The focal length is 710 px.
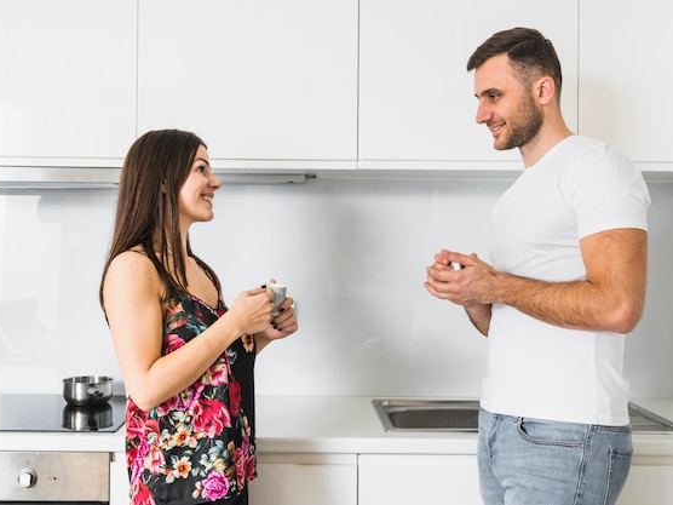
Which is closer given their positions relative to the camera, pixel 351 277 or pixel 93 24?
pixel 93 24

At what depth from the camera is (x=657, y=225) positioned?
7.76ft

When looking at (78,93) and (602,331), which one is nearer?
(602,331)

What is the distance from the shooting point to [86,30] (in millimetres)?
1964

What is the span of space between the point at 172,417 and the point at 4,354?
3.81ft

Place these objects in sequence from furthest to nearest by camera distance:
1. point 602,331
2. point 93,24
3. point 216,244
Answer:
point 216,244 → point 93,24 → point 602,331

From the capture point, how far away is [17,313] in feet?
7.61

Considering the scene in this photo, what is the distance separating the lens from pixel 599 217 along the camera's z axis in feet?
4.19

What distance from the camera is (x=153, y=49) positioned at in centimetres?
196

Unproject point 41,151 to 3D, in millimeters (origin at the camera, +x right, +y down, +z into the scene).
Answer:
(-826, -282, 1964)

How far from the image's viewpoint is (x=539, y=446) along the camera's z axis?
1.34 metres

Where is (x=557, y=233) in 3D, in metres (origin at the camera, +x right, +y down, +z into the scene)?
(0.43, -0.04, 1.38)

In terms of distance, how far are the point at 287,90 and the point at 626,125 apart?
3.15ft

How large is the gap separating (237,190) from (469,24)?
2.91 ft

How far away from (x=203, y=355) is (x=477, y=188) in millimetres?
1287

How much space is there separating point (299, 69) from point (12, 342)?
1.31 m

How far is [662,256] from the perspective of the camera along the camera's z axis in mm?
2359

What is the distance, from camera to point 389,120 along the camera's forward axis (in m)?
1.98

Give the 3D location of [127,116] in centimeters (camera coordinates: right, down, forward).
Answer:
(-58, -38, 197)

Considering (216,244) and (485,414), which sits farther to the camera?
(216,244)

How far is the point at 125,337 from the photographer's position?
1361mm

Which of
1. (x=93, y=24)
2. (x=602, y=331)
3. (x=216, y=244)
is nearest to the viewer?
(x=602, y=331)

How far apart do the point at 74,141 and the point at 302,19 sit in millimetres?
722
